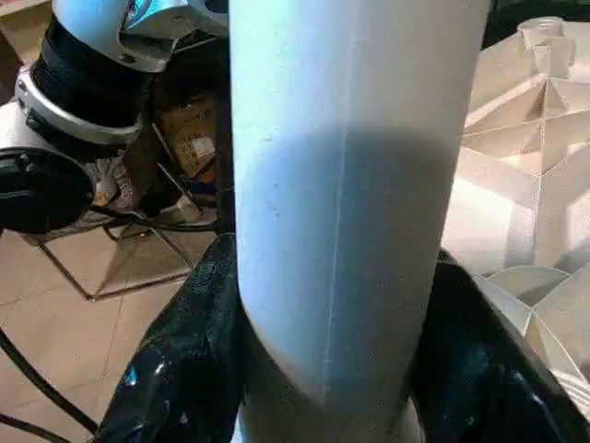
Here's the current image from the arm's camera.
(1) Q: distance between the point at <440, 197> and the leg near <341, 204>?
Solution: 0.7 inches
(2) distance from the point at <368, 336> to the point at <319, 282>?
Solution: 0.6 inches
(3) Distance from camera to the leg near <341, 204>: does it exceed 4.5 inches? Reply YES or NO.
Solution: NO
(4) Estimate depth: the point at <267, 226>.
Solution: 2.5 inches
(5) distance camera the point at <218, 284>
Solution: 2.9 inches
